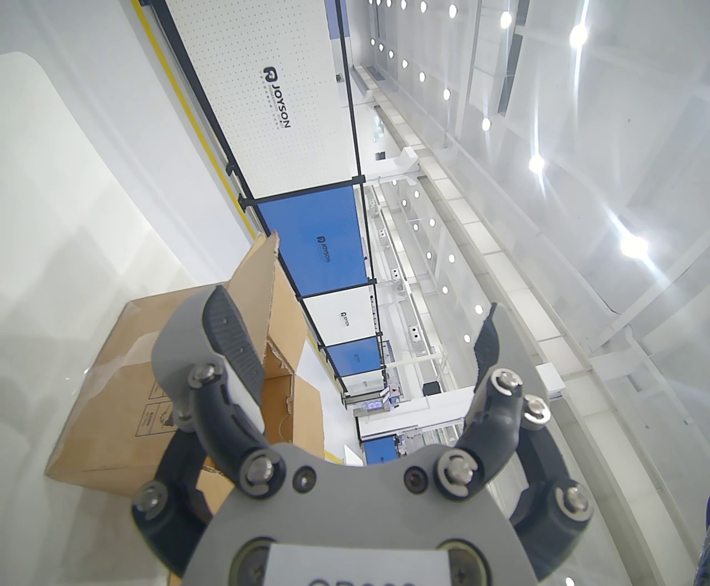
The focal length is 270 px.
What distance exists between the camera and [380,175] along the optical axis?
1002.5 centimetres

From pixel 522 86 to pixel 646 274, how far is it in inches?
231.04

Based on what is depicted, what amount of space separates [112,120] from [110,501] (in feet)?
5.275

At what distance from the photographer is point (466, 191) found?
9.803m

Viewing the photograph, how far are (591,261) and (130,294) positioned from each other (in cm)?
879.4

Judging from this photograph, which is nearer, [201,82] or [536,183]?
[201,82]

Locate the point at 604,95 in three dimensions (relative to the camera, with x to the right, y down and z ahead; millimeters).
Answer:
(5250, -4294, 5156)

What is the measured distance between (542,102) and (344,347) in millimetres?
8046

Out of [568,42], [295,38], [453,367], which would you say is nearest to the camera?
[295,38]

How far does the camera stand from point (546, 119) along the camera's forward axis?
6.620 meters

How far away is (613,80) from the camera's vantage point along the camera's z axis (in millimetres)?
4884

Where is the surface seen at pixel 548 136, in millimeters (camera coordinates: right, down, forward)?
(4918, -4146, 6703)

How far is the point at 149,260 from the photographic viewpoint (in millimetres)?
437

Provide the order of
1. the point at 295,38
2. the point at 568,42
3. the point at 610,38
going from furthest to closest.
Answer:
the point at 568,42 > the point at 610,38 > the point at 295,38

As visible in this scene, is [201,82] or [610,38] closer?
[201,82]

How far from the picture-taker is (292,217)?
267.1cm

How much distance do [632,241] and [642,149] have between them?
76.19 inches

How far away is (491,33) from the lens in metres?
7.070

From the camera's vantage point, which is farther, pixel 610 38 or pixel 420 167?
pixel 420 167

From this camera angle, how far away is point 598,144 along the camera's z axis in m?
5.646

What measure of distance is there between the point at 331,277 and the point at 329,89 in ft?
6.572

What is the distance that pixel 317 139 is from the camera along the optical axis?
7.015ft

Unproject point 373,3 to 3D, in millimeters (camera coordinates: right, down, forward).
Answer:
(395, -11783, 9998)
